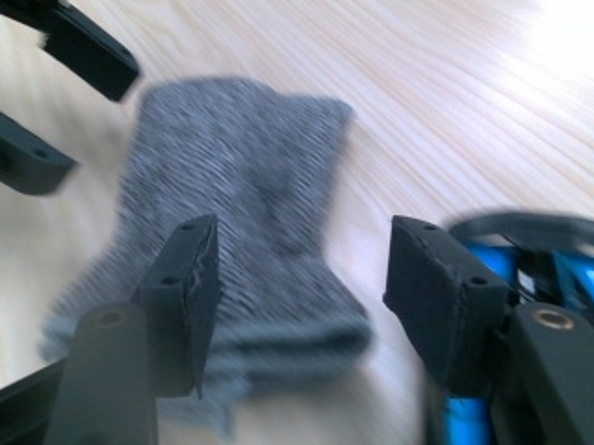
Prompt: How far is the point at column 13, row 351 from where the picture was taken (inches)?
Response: 5.7 in

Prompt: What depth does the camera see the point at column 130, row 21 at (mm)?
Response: 282 mm

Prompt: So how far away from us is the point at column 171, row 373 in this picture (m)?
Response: 0.062 m

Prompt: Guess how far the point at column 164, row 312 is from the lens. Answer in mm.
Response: 63 mm

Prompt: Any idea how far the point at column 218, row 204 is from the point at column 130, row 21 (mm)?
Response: 228 mm

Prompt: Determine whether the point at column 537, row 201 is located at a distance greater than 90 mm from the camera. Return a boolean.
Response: true

